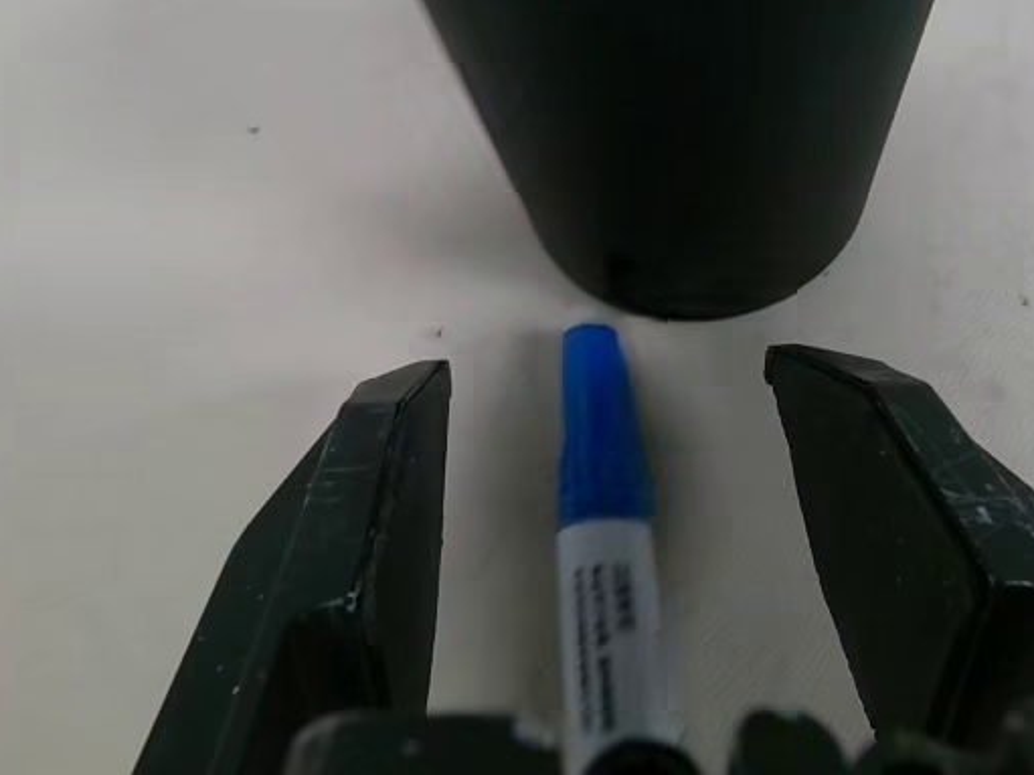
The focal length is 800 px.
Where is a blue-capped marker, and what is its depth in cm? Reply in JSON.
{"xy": [612, 658], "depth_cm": 9.6}
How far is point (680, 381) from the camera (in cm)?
12.6
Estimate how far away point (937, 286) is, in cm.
12.8
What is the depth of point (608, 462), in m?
0.11
